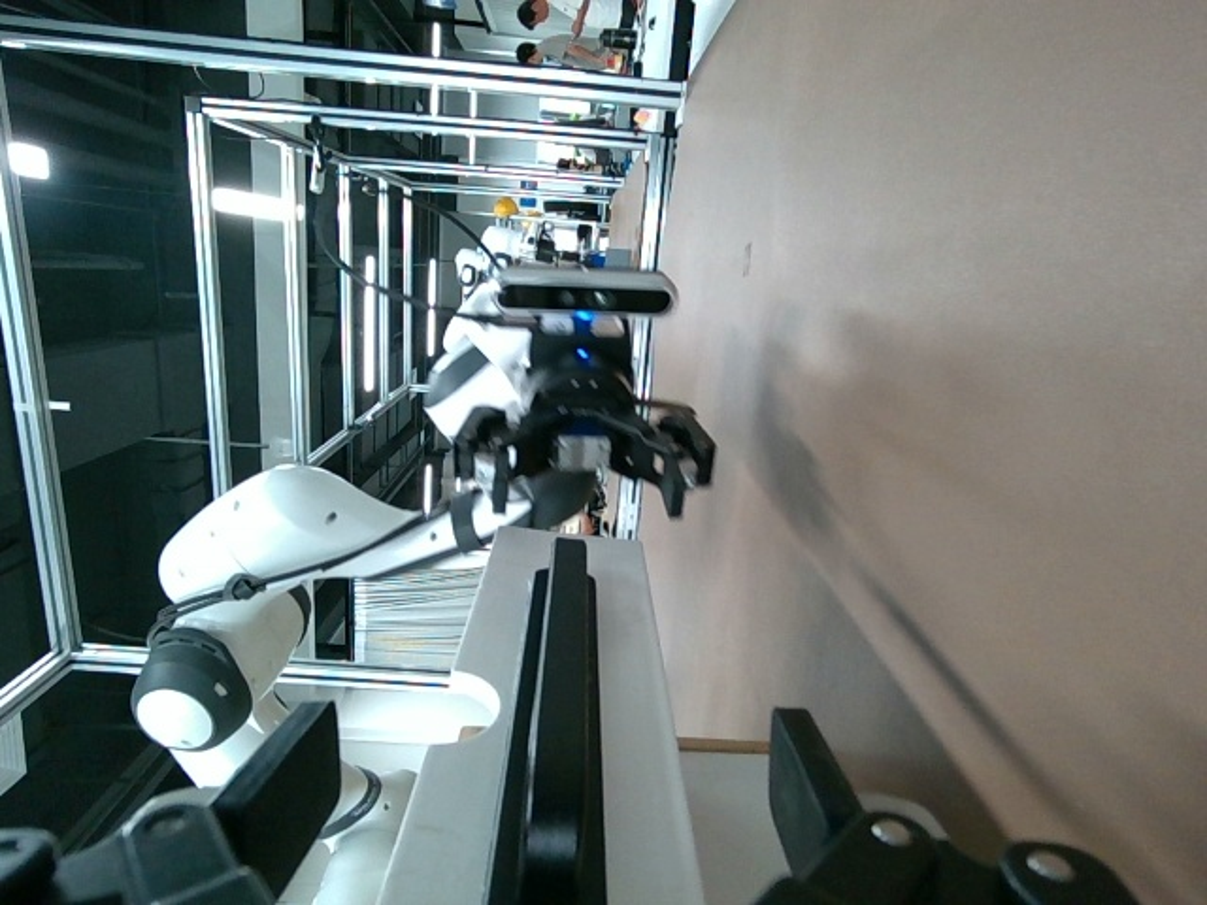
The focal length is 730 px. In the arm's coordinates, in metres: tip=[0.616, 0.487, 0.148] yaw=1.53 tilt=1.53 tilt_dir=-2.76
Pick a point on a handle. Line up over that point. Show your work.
Handle: at (561, 717)
Spot straight below the gripper: (1168, 745)
Error right in the image ≈ -0.036 m
Error up in the image ≈ 0.031 m
Image right, in the arm's axes = (cos(yaw), sin(yaw)) = (cos(1.53), sin(1.53)) = (0.041, 0.999)
Image up, in the arm's axes = (-sin(yaw), cos(yaw)) = (-0.999, 0.041)
Move = error right × image right + error up × image up = -0.036 × (0.041, 0.999) + 0.031 × (-0.999, 0.041) = (-0.032, -0.035) m
Target = tip + move = (0.616, 0.487) + (-0.032, -0.035) = (0.584, 0.452) m
Length of the move = √((-0.032)² + (-0.035)²) = 0.047 m
Lined up before moving (within 0.02 m)? 0.047 ≥ 0.02, so no
